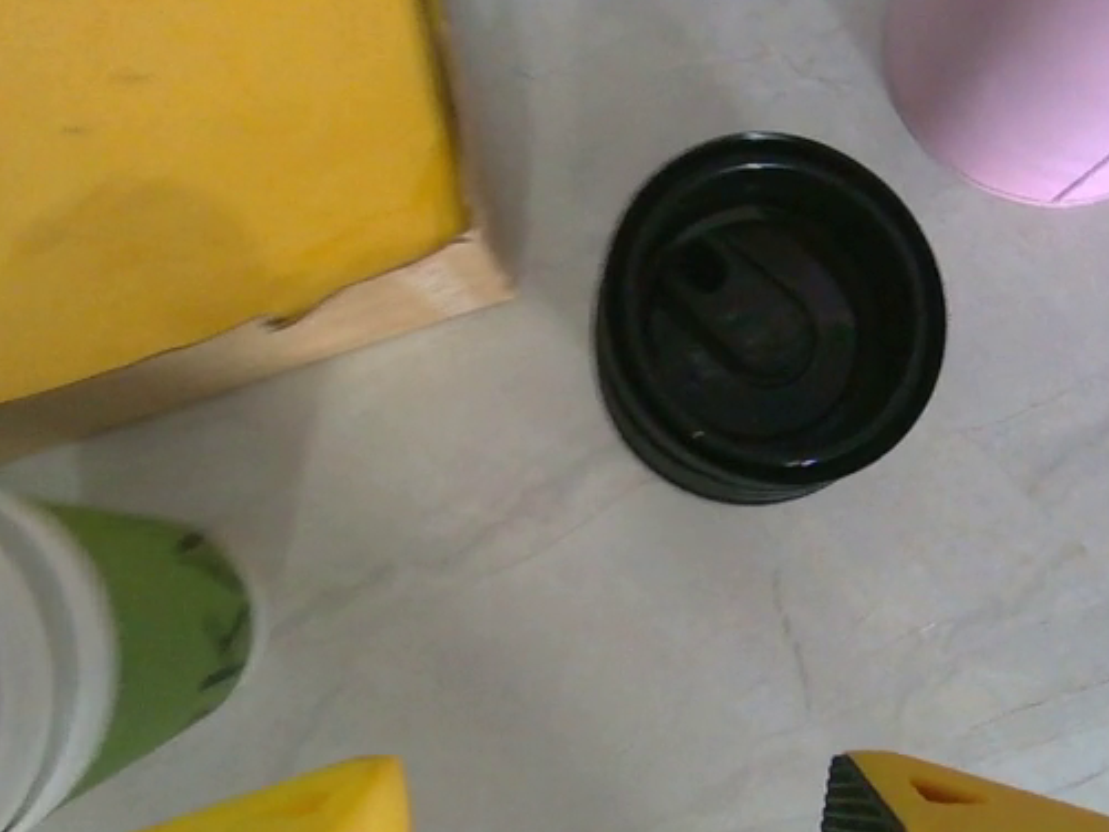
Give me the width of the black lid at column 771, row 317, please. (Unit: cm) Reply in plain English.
Close to 9.1 centimeters.
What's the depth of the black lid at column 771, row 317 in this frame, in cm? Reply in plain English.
Close to 23.6 centimeters.
